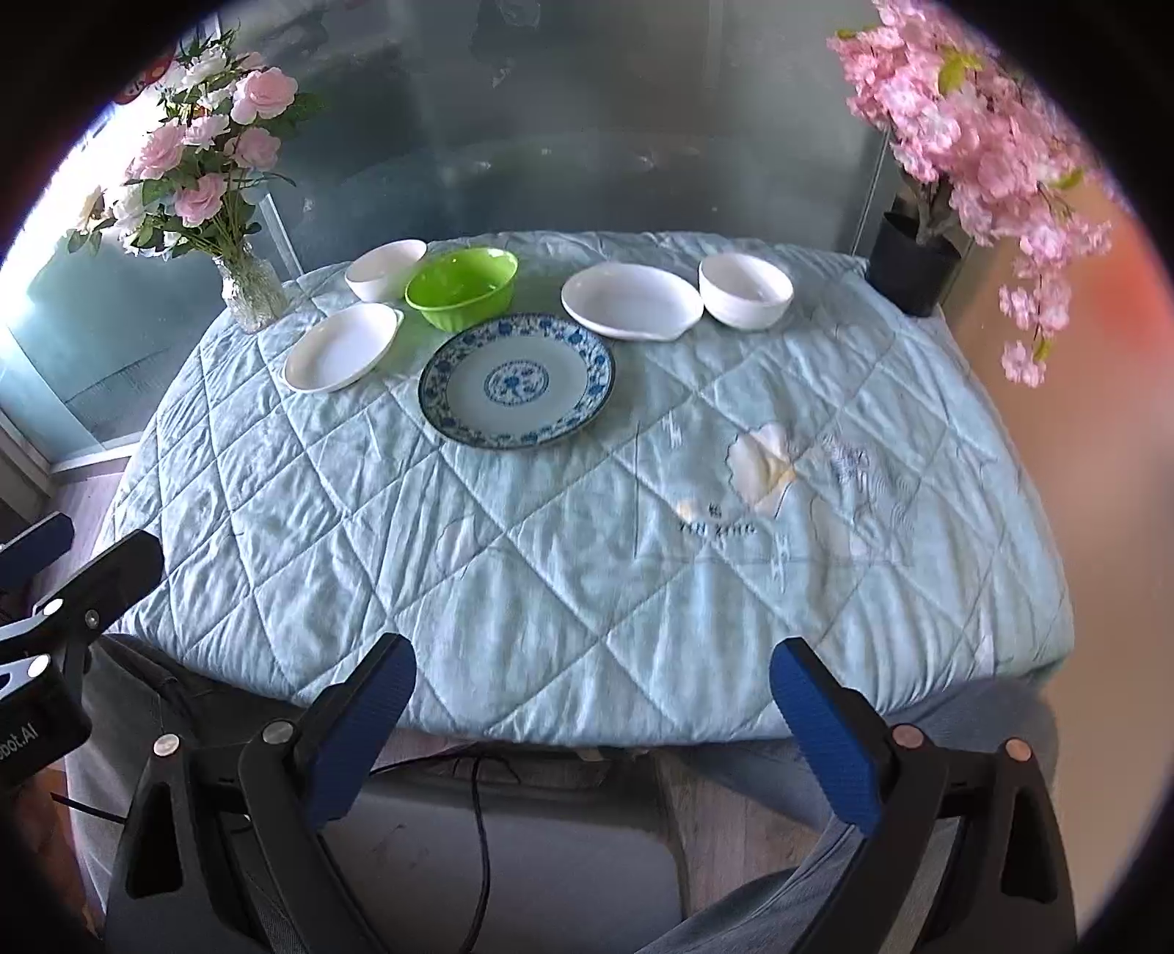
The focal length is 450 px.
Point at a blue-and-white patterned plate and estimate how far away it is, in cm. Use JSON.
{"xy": [515, 382], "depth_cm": 39.9}
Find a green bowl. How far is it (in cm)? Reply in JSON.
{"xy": [462, 289], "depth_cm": 47.0}
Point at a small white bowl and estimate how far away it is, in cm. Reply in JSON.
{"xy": [344, 346], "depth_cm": 44.8}
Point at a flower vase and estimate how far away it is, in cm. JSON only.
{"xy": [254, 296], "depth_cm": 47.4}
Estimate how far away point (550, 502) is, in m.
0.337
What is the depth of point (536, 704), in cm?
26.5
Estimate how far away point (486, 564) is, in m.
0.314
